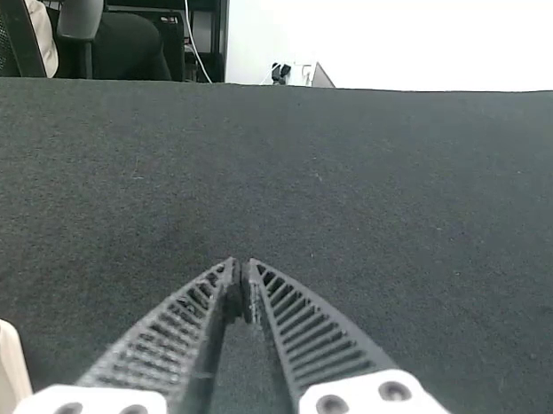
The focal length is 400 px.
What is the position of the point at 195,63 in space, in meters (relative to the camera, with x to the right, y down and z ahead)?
(-0.312, -0.555, 1.546)

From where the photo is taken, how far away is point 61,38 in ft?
2.05

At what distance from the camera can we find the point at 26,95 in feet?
1.10

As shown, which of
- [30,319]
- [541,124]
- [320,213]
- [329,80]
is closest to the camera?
[30,319]

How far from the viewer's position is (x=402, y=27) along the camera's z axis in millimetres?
1171

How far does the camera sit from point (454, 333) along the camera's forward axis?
230mm

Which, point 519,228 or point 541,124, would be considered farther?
point 541,124

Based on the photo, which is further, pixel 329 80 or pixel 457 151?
pixel 329 80

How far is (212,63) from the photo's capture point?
62.77 inches

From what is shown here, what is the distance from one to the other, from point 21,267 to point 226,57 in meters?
1.50

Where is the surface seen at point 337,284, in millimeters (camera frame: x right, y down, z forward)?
(37, 46, 243)

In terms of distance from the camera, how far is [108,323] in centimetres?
20.5

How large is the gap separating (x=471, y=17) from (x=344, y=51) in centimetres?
43.3

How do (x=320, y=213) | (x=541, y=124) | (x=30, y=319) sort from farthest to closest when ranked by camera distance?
1. (x=541, y=124)
2. (x=320, y=213)
3. (x=30, y=319)

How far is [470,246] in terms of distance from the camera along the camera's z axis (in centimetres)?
28.0

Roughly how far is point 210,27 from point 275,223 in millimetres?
1458

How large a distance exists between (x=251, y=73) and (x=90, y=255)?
151.2 cm

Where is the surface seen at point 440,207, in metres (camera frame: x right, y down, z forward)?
(0.123, 0.000, 0.306)

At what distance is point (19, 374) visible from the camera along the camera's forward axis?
18.0cm

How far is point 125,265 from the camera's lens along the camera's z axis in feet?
0.76

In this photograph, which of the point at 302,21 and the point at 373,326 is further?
the point at 302,21

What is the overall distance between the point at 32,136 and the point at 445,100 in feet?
1.27

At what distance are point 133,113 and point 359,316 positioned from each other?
0.24m
